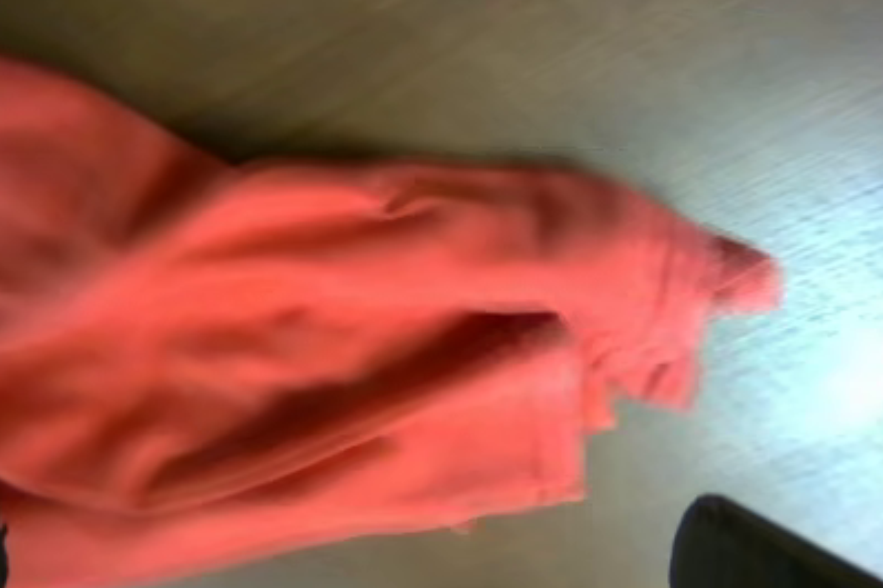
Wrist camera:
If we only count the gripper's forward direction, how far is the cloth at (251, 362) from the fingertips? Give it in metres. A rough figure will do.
approximately 0.15 metres
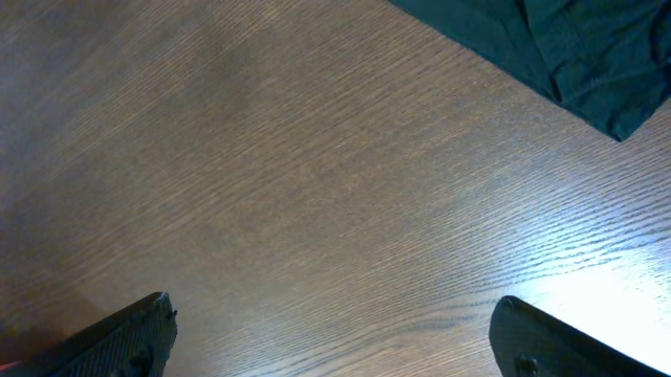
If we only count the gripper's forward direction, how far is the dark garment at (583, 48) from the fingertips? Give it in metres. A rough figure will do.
approximately 0.17 metres
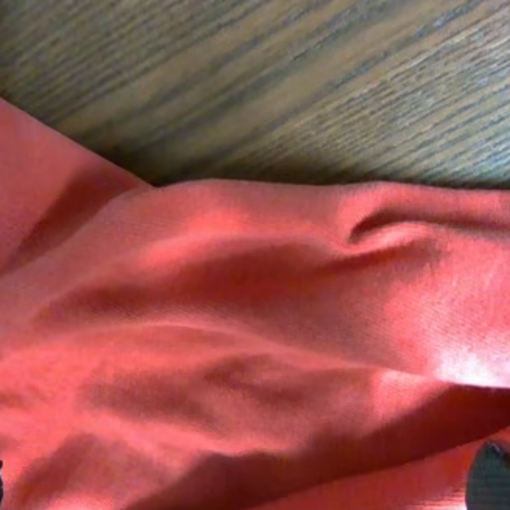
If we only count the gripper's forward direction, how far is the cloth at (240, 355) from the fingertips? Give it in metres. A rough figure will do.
approximately 0.06 metres
